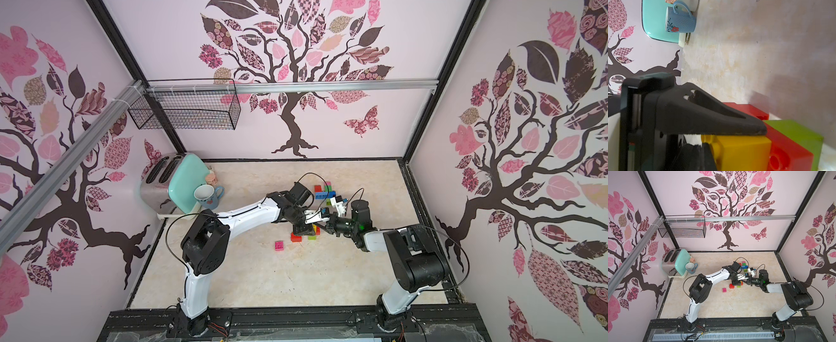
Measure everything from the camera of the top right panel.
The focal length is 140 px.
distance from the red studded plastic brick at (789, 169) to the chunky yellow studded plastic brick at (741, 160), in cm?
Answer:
around 2.9 cm
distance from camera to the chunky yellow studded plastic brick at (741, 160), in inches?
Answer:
around 3.9 in
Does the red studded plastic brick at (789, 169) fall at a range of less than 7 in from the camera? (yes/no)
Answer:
yes
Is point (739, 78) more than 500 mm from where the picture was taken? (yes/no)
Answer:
no
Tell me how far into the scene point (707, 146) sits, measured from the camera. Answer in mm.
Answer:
around 91 mm
